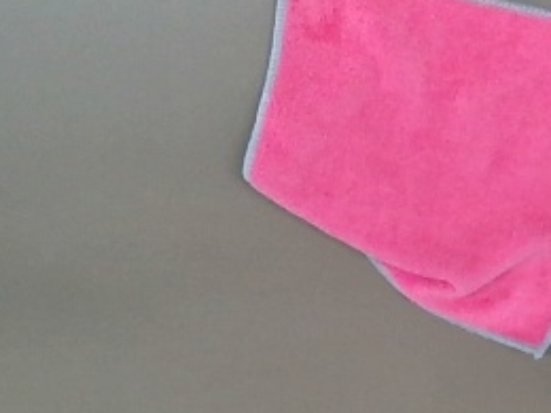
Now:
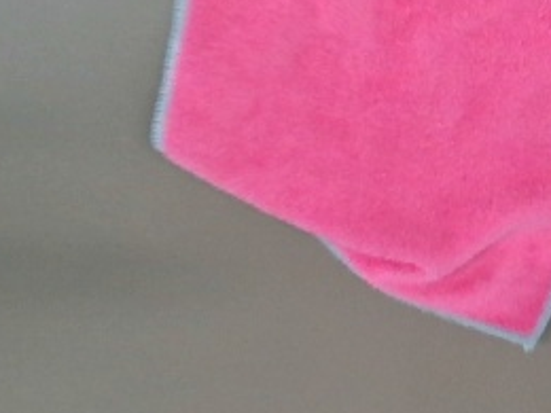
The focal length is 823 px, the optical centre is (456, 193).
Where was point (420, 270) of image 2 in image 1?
[451, 286]
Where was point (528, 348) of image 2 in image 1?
[538, 357]
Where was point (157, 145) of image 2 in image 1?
[245, 175]
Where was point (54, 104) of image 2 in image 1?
[164, 139]
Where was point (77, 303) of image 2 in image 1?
[165, 305]
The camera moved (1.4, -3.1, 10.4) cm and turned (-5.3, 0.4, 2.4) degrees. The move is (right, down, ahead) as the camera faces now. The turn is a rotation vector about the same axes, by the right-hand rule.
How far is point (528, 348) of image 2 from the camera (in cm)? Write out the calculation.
Same point in image 1: (538, 357)
Lens distortion: small
With the camera's turn undone = (538, 357) rotated by (5.3, -0.4, -2.4) degrees = (536, 276)
Shift in y = 276 - 348 = -72 px
Pixels from centre = 276 - 193 = 83 px
Depth = (focal length * move down - pixels from centre * move ahead) / shift = (823 * (-3.1) - 83 * 10.4) / (-72) = (-2551.3 - 863.2) / (-72) = -3414.5 / (-72) = 47.4 cm
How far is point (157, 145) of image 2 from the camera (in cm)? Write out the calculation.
Same point in image 1: (245, 175)
Lens distortion: small
With the camera's turn undone = (245, 175) rotated by (5.3, -0.4, -2.4) degrees = (235, 107)
Shift in x = 235 - 157 = 78 px
Pixels from centre = 235 - 456 = -221 px
Depth = (focal length * move right - pixels from centre * move ahead) / shift = (823 * 1.4 - (-221) * 10.4) / 78 = (1152.2 - (-2298.4)) / 78 = 3450.6 / 78 = 44.2 cm
